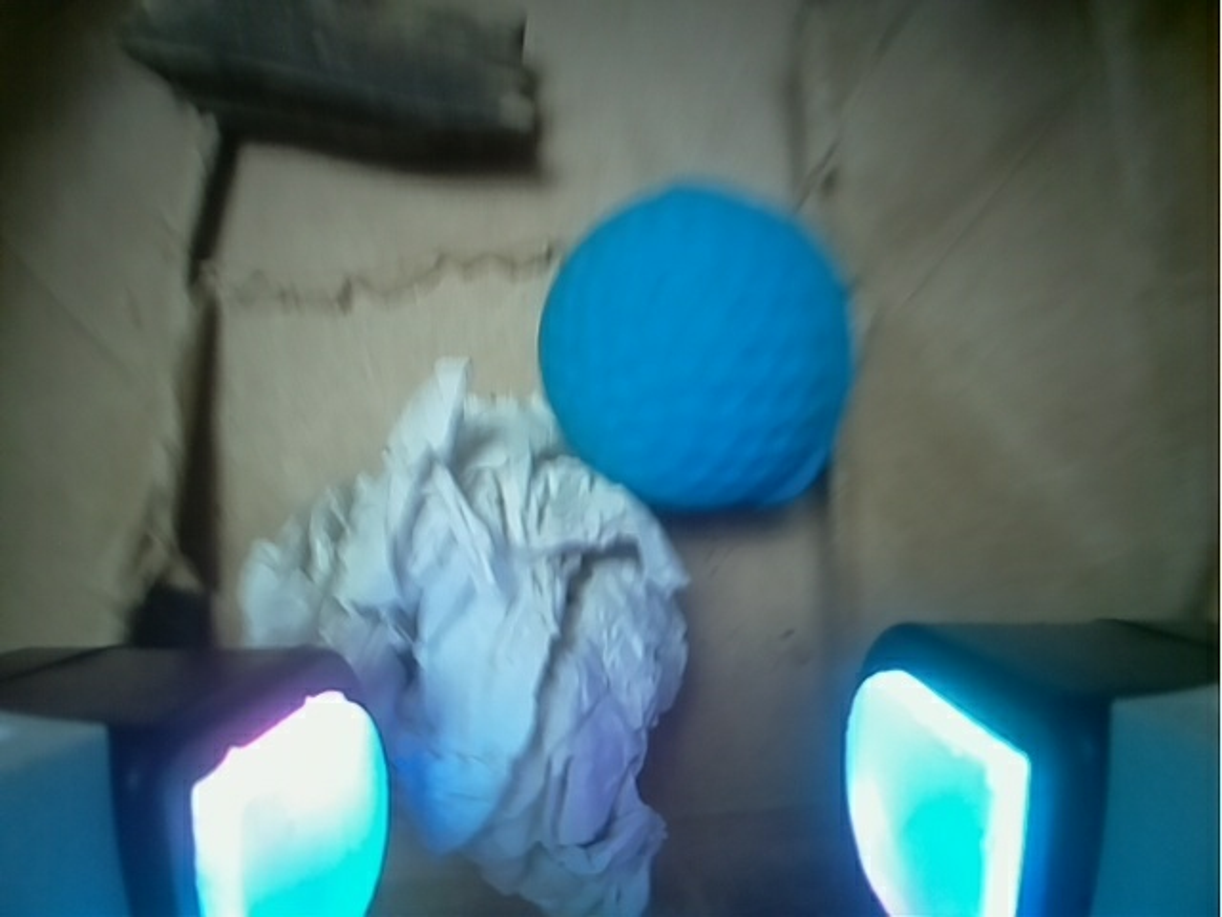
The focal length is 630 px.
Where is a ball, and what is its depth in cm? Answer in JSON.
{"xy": [697, 348], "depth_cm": 6.9}
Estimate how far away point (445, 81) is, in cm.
9.1
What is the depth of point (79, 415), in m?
0.104
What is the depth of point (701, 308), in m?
0.069
